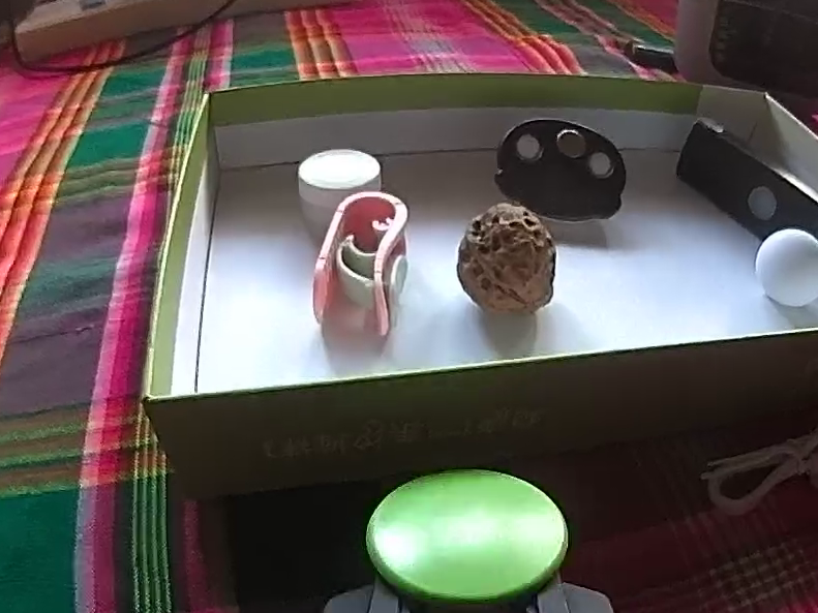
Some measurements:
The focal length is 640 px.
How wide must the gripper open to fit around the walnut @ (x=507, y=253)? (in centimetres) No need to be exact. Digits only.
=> 3
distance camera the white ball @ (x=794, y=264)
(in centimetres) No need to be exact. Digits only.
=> 19
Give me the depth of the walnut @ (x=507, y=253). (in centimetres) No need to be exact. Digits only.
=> 17
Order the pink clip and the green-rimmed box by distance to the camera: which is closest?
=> green-rimmed box
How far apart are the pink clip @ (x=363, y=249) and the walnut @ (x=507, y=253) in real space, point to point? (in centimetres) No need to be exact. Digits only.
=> 5
